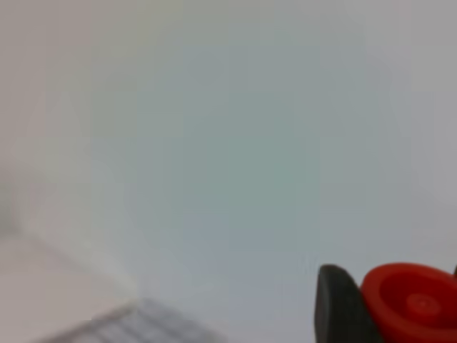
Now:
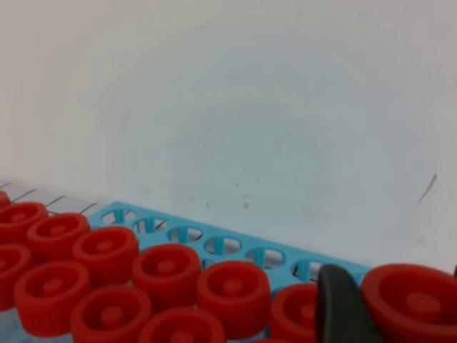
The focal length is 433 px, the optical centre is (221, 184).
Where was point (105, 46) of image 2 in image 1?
[278, 251]
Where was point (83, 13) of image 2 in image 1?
[264, 225]
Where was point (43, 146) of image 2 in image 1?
[215, 310]
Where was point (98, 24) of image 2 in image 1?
[274, 235]
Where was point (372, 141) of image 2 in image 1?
out of view
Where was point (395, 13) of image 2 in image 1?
out of view
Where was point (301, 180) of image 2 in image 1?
out of view
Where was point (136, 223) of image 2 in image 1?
out of view
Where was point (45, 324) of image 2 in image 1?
out of view
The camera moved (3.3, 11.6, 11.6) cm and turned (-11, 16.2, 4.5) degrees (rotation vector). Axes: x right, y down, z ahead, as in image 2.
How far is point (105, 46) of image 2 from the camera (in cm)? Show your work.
In image 1: (278, 251)
Lens distortion: small
Without the rotation = (278, 251) rotated by (11, -16.2, -4.5) degrees = (156, 167)
Parallax in y = 167 - 46 = 121 px
Pixels from centre = 167 - 184 = -17 px
Depth = (focal length · move down - pixels from centre · move ahead) / parallax = (433 · 11.6 - (-17) · 11.6) / 121 = (5022.8 - (-197.2)) / 121 = 5220 / 121 = 43.1 cm
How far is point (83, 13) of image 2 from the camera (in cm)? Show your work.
In image 1: (264, 225)
Lens distortion: small
Without the rotation = (264, 225) rotated by (11, -16.2, -4.5) degrees = (140, 142)
Parallax in y = 142 - 13 = 129 px
Pixels from centre = 142 - 184 = -42 px
Depth = (focal length · move down - pixels from centre · move ahead) / parallax = (433 · 11.6 - (-42) · 11.6) / 129 = (5022.8 - (-487.2)) / 129 = 5510 / 129 = 42.7 cm
